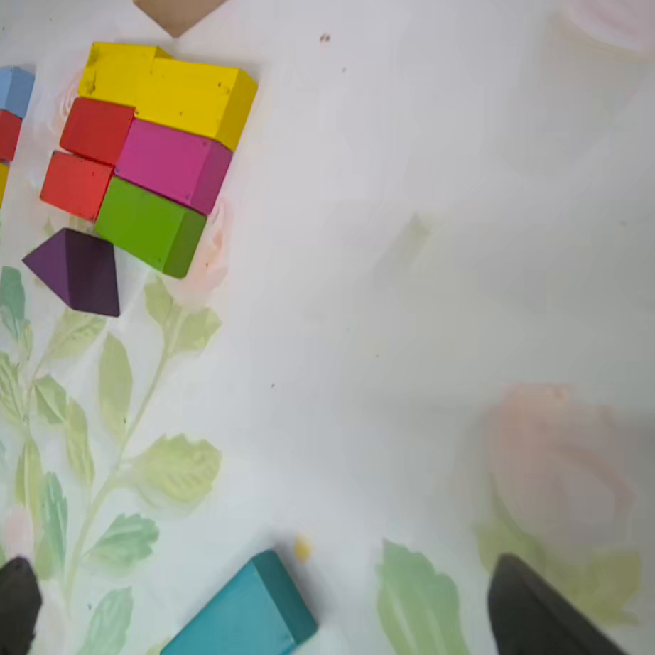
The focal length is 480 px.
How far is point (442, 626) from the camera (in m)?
0.15
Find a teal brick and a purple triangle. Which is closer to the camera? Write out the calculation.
Teal brick: pixel (232, 635), depth ≈ 17.1 cm
Purple triangle: pixel (76, 273), depth ≈ 24.2 cm
Compare the depths: 17.1 < 24.2
Answer: teal brick
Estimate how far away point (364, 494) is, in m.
0.17
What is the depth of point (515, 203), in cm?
15.2
